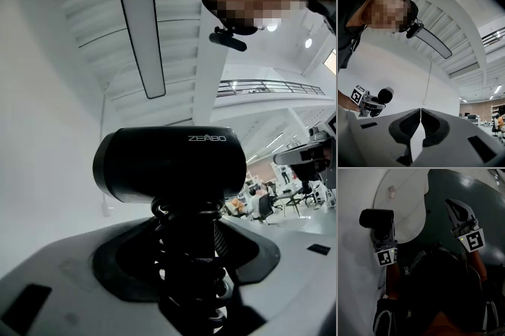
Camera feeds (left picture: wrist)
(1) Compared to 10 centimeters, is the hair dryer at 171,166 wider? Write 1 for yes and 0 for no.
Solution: 0
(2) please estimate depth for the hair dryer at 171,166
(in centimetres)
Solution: 9.6 centimeters
